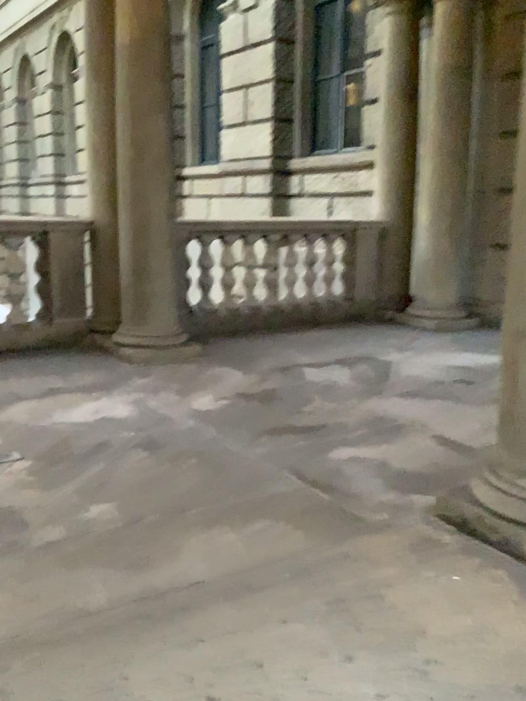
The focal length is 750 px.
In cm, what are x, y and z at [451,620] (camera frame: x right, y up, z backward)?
(52, -74, -207)

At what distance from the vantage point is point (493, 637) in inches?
78.4

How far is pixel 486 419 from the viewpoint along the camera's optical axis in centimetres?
392

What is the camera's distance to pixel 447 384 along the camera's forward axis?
458 cm

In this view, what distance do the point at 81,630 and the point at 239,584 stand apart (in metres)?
0.48

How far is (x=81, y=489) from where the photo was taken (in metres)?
2.92

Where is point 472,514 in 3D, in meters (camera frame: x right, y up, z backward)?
(0.75, -0.59, -2.68)

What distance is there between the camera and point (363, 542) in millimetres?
2519

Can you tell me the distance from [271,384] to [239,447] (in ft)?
3.78

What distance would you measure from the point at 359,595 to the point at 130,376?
112 inches

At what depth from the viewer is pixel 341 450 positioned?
3413 mm

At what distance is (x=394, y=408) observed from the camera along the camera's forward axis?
4.07m

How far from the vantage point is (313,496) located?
9.50ft

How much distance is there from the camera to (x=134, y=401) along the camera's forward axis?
4164 mm

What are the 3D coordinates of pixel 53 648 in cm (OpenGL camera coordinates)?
(-53, -75, -189)
